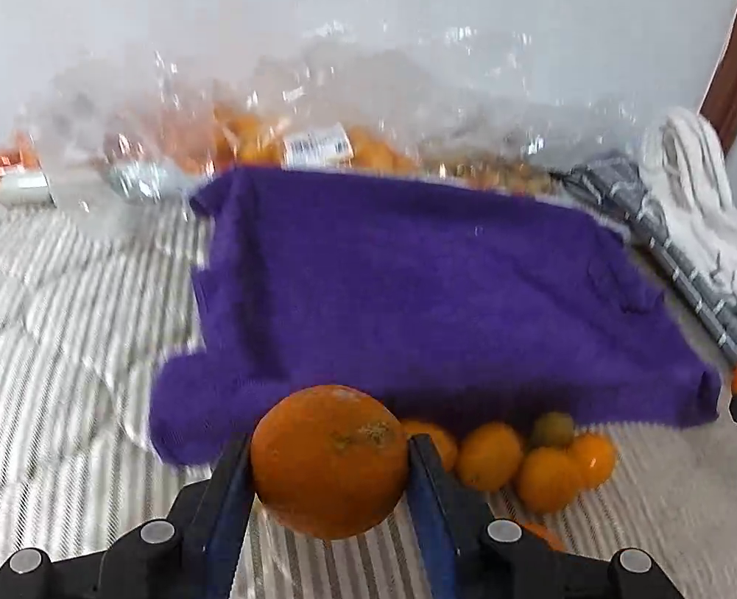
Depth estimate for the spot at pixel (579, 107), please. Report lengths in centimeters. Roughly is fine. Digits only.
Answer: 42
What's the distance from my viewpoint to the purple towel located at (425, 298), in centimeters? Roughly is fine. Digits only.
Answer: 30
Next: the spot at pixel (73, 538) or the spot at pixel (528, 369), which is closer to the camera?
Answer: spot at pixel (73, 538)
